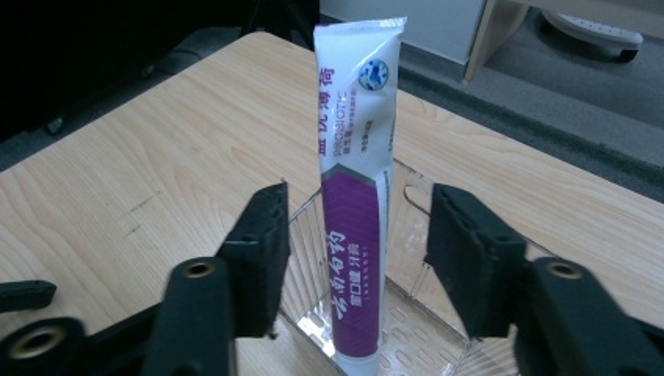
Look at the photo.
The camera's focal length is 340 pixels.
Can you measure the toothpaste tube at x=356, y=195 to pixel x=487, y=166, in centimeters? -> About 20.6 centimeters apart.
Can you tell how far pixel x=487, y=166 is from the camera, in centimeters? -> Its depth is about 31.6 centimeters.
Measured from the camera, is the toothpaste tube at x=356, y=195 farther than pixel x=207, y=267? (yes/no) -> Yes
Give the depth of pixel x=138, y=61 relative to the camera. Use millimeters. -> It's about 1307 millimeters away.
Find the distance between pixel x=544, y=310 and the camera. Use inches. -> It's roughly 2.4 inches from the lens.
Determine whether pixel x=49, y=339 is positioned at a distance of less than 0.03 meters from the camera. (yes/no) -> No
